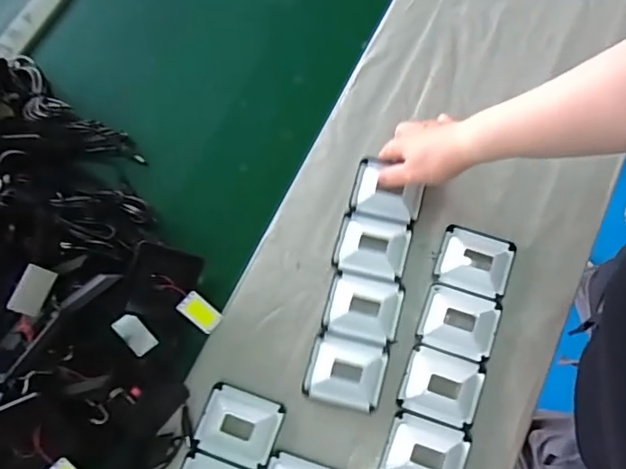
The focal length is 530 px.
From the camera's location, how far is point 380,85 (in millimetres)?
653

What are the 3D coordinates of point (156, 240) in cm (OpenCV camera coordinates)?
(-17.7, 0.8, 63.7)

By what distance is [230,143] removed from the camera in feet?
2.14

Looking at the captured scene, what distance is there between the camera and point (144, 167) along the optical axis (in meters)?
0.67

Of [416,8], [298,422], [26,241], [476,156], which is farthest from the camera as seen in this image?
[416,8]

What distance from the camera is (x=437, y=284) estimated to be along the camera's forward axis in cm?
56.9

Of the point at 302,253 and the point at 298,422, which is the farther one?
the point at 302,253

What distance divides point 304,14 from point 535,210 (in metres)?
1.72

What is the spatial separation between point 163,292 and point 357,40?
1.87 m

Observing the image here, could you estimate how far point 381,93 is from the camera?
2.135 feet

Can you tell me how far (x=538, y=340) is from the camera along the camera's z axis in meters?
0.55

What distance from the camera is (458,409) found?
0.52m

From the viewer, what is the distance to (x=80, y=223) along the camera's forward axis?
623mm

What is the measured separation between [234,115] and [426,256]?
28.9 centimetres

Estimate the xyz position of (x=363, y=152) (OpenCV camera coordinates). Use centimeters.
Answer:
(6.2, -9.7, 62.9)

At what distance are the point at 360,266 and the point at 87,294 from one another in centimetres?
27.5

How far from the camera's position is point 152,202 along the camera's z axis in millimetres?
657

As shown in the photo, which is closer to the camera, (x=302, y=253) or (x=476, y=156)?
(x=476, y=156)

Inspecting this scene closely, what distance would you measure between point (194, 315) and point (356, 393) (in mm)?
189

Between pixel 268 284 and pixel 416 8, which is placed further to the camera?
pixel 416 8

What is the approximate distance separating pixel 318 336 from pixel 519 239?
0.821ft

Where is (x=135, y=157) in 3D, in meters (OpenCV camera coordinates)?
(-0.210, -0.092, 0.675)

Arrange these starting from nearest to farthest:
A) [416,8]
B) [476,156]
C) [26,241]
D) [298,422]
[476,156] < [298,422] < [26,241] < [416,8]
